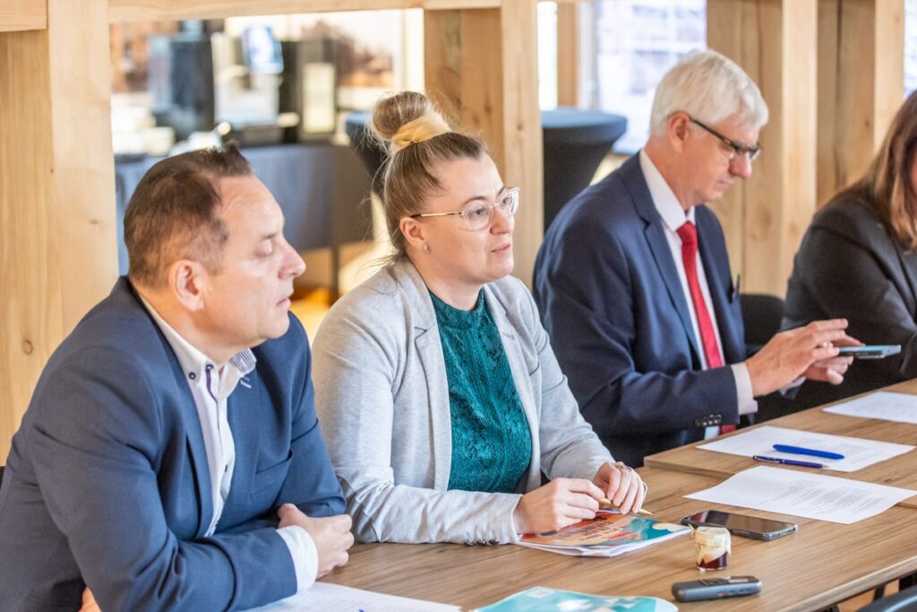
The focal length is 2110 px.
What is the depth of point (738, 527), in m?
3.33
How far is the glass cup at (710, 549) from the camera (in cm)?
303.8
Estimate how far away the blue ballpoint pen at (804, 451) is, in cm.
406.9
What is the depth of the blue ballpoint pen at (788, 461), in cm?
398.6
